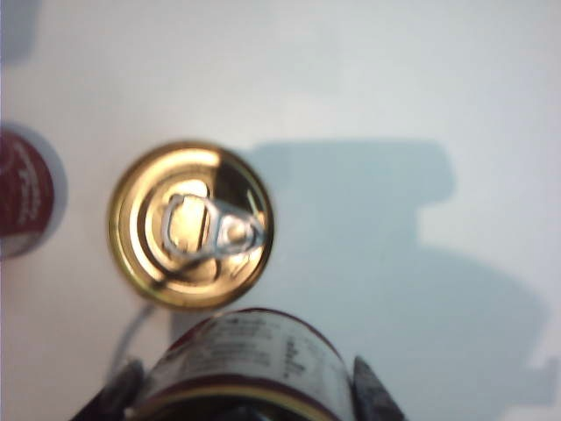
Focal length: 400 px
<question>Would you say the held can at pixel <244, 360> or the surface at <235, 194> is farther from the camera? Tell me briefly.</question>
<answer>That would be the surface at <235, 194>.</answer>
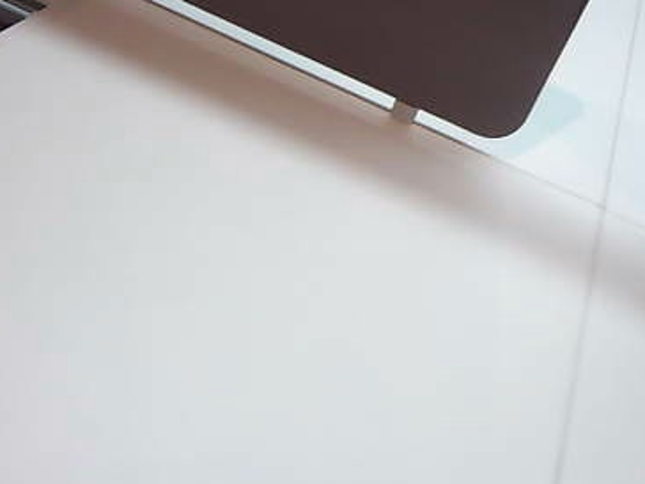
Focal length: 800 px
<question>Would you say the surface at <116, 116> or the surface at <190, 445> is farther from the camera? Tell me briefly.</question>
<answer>That would be the surface at <116, 116>.</answer>
